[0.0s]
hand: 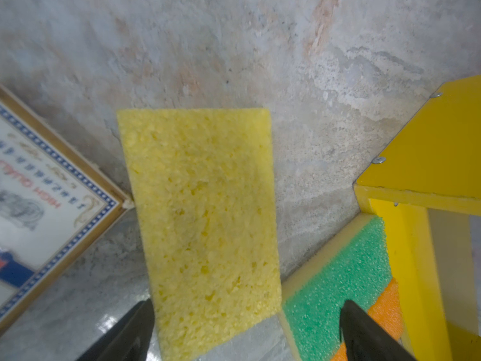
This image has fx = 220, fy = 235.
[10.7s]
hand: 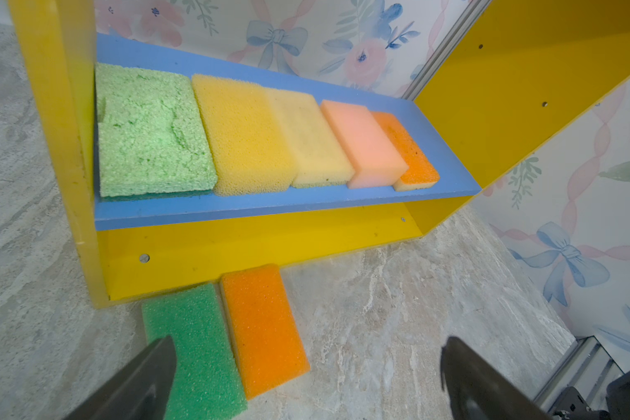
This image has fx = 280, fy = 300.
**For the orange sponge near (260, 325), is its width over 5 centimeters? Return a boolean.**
true

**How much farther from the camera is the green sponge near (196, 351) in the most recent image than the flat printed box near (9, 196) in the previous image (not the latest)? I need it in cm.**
19.1 centimeters

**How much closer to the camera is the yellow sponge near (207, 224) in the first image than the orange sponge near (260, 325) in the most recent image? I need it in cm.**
19.1 centimeters

